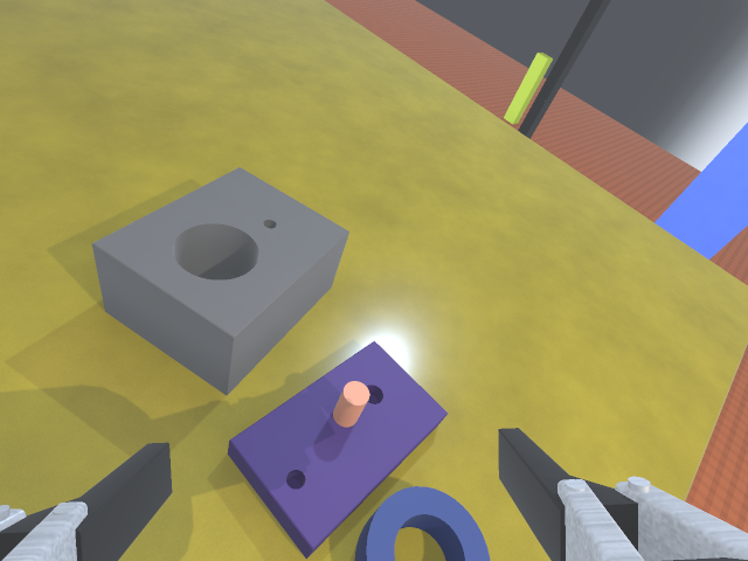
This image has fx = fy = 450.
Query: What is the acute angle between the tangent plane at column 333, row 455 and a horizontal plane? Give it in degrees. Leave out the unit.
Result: 0
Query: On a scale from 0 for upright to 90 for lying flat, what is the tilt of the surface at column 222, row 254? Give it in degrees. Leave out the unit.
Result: 0
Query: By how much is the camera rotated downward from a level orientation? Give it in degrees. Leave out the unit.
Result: 43
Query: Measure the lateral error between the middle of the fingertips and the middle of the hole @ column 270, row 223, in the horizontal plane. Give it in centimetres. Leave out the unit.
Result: 14.8
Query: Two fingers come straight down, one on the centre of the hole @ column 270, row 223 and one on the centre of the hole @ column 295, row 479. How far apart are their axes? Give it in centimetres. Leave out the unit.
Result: 13.1
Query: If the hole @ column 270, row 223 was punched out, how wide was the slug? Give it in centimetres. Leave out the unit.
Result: 0.8
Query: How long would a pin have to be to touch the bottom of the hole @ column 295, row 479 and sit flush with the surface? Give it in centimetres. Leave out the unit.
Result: 1.0
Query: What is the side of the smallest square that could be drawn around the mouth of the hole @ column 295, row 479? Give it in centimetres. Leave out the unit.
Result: 0.8
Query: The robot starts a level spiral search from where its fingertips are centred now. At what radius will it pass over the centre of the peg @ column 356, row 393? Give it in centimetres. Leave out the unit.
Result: 5.3
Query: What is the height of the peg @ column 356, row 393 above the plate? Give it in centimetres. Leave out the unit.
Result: 2.2
